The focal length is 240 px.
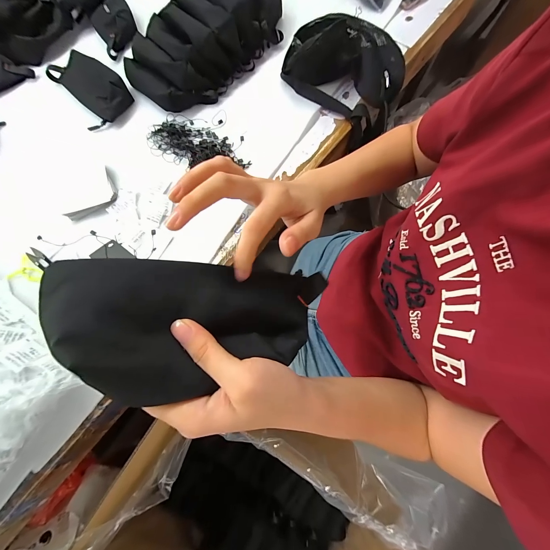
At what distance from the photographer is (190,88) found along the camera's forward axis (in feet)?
1.621

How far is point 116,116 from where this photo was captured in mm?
514

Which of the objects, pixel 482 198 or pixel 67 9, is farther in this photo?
pixel 67 9

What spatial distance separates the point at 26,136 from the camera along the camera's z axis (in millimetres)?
535

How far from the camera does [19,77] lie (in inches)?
21.79

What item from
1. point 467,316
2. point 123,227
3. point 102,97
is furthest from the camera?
point 102,97

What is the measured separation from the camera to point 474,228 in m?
0.200

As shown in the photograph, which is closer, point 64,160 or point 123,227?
point 123,227

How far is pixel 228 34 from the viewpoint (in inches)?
19.25

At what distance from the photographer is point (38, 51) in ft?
1.842

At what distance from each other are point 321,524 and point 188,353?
3.016 feet

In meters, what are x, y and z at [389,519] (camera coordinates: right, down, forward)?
(0.222, 0.472, 0.471)

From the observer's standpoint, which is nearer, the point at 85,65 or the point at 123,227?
the point at 123,227

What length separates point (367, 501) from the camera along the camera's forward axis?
1.603 ft

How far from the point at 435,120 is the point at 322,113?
0.306 meters

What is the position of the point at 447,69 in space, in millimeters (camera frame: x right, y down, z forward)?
(1079, -1285, 1524)

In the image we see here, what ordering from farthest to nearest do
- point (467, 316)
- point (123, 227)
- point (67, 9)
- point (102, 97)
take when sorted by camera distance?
point (67, 9) → point (102, 97) → point (123, 227) → point (467, 316)

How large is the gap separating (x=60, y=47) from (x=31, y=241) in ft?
1.628

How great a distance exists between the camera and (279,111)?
1.752 feet

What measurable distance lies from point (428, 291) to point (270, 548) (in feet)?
3.180

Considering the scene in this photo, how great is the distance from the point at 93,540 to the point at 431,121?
36.49 inches

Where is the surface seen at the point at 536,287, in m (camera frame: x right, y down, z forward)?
(0.172, 0.008, 0.160)

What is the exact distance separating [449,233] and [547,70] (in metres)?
0.118
